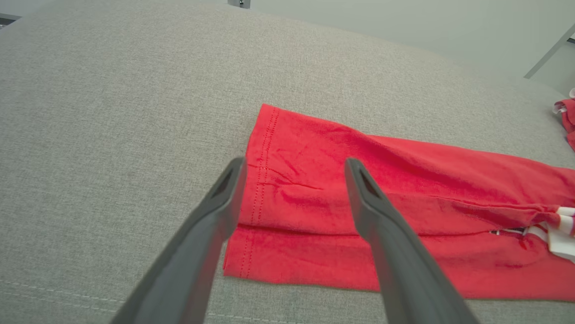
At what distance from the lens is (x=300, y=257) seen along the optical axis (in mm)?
180

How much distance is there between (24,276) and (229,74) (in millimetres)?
235

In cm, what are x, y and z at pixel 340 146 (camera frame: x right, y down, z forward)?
(4.8, -1.4, 22.0)

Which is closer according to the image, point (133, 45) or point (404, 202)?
point (404, 202)

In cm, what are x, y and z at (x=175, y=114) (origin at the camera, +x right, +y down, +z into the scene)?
(-10.3, -4.4, 22.2)

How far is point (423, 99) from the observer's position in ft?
0.99

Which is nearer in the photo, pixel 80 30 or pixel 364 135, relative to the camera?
pixel 364 135

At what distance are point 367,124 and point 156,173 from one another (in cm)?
20.6

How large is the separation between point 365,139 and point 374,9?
1.963 feet

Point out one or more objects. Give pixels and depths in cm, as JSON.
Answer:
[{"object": "grey cushion", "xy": [92, 106], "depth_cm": 21.4}, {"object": "long red garment", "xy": [418, 190], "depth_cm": 21.4}]

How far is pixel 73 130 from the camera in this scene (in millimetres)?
200

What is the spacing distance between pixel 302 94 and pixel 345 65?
97 mm

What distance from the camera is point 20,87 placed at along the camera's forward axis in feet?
0.70

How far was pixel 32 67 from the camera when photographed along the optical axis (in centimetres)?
23.1

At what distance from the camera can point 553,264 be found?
8.03 inches

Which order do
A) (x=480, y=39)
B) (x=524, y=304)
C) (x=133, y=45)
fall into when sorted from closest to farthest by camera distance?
(x=524, y=304)
(x=133, y=45)
(x=480, y=39)

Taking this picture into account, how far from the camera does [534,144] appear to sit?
0.981 ft

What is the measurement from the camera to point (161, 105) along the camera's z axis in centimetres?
22.5
